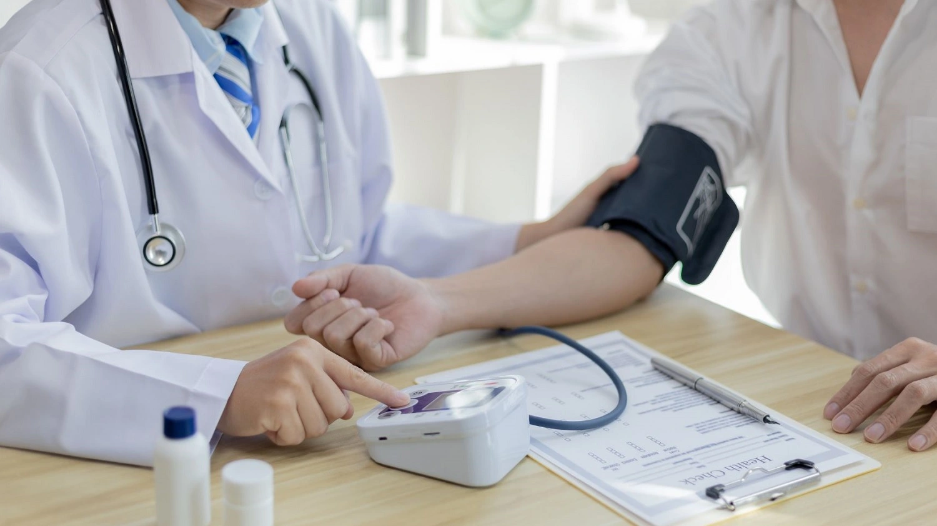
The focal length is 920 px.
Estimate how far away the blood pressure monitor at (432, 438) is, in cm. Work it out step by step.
Edges: (358, 434), (529, 417)
Physical size parallel to the image plane ≈ 16.0 cm
Size in the image = sqrt((529 - 358)^2 + (434 - 417)^2) = 172 px
Depth = focal length * physical size / size in the image = 920 * 16.0 / 172 = 85.6 cm
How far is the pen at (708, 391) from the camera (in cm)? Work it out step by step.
Edges: (650, 358), (778, 424)
Physical size parallel to the image plane ≈ 16.2 cm
Size in the image = sqrt((778 - 650)^2 + (424 - 358)^2) = 144 px
Depth = focal length * physical size / size in the image = 920 * 16.2 / 144 = 103.5 cm
